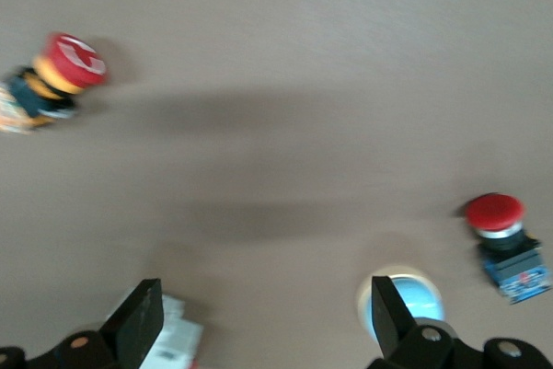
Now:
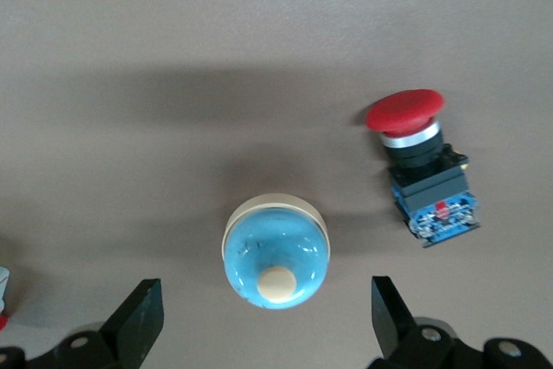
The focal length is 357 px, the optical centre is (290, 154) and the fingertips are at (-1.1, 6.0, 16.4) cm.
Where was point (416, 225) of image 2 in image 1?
[504, 289]
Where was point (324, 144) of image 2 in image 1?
[432, 230]
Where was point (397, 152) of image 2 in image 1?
[491, 240]
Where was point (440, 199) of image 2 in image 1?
[522, 271]
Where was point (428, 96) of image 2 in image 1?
[512, 204]
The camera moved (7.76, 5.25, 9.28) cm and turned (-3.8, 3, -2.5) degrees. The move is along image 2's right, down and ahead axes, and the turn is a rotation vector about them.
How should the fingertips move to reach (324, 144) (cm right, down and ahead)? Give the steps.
In image 1: (432, 230)
Lens distortion: small
Corrected for the turn = (432, 230) rotated by (3.8, -3, 2.5) degrees = (406, 210)
Disparity in x = 406 - 324 = 82 px
Pixels from centre = 406 - 290 = 116 px
Depth = (focal length * move right - pixels from centre * move ahead) / disparity = (357 * 7.76 - 116 * 9.28) / 82 = (2770.32 - 1076.48) / 82 = 1693.84 / 82 = 20.7 cm
Right of the camera = (x - centre x) * depth / focal length = (324 - 290) * 20.7 / 357 = 2.0 cm
Down from the camera = (y - centre y) * depth / focal length = (144 - 154) * 20.7 / 357 = -0.6 cm
From the fingertips = (right, down, depth) - fingertips = (2.0, -0.6, 20.7) - (-1.1, 6.0, 16.4) = (3.1, -6.6, 4.3) cm
Between the fingers? no
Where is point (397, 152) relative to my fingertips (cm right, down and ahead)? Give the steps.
In image 1: (491, 240)
Lens distortion: small
Corrected for the turn = (491, 240) rotated by (3.8, -3, 2.5) degrees = (461, 221)
Disparity in y = 221 - 152 = 69 px
Pixels from centre = 221 - 154 = 67 px
Depth = (focal length * move down - pixels from centre * move ahead) / disparity = (357 * 5.25 - 67 * 9.28) / 69 = (1874.25 - 621.76) / 69 = 1252.49 / 69 = 18.2 cm
Right of the camera = (x - centre x) * depth / focal length = (397 - 290) * 18.2 / 357 = 5.5 cm
Down from the camera = (y - centre y) * depth / focal length = (152 - 154) * 18.2 / 357 = -0.1 cm
From the fingertips = (right, down, depth) - fingertips = (5.5, -0.1, 18.2) - (-1.1, 6.0, 16.4) = (6.6, -6.1, 1.8) cm
Between the fingers? no
